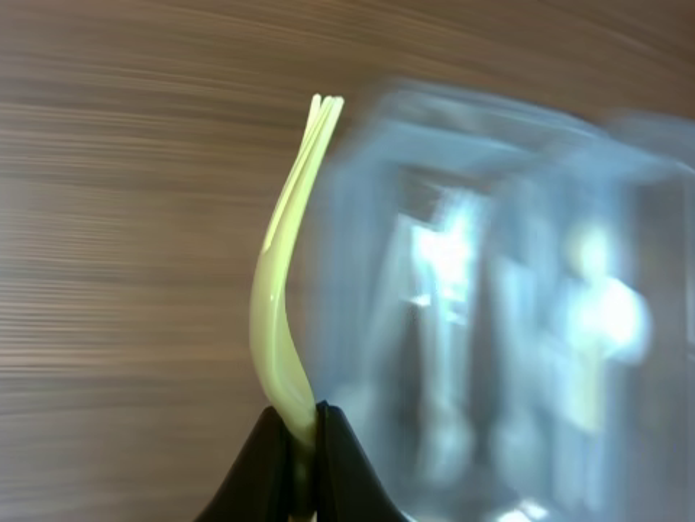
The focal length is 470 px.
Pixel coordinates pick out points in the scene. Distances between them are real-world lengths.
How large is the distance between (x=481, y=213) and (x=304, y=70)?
15.8 cm

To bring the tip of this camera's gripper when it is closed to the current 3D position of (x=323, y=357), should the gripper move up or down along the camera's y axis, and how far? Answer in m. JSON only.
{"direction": "down", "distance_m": 0.026}

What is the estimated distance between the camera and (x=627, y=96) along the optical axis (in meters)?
0.418

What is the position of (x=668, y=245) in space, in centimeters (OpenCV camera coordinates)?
(27.7, -1.3, 43.0)

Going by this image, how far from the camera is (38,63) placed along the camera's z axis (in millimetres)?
235

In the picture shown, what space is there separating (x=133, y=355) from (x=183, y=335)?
2.8cm

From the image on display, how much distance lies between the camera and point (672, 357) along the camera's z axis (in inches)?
16.77

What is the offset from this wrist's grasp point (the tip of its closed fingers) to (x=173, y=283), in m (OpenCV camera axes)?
(-0.090, -0.021, 0.165)

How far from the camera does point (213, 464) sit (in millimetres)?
265

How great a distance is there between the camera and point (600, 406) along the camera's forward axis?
388mm

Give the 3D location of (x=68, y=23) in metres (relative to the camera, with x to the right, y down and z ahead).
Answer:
(-0.152, -0.129, 0.242)

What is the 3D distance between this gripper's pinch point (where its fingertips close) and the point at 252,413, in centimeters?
19.5

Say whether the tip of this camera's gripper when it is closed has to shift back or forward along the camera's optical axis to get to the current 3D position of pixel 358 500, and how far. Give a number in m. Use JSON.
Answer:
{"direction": "back", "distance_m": 0.035}

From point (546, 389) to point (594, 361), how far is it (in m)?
0.050

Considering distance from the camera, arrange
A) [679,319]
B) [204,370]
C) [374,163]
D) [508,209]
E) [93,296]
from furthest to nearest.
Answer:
[679,319]
[508,209]
[374,163]
[204,370]
[93,296]

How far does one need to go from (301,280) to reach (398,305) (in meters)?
0.070

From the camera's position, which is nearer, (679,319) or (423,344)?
(423,344)

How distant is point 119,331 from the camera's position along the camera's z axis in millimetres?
247

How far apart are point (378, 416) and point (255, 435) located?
0.801ft

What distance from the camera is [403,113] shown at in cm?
32.5

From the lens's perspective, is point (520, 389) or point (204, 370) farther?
point (520, 389)

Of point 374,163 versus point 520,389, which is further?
point 520,389

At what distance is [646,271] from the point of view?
1.369 feet

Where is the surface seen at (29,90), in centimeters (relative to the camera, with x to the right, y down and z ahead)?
(-16.8, -9.0, 23.3)

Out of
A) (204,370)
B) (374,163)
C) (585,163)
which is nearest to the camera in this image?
(204,370)

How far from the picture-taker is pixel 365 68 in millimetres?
315

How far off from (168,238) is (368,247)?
12.6 centimetres
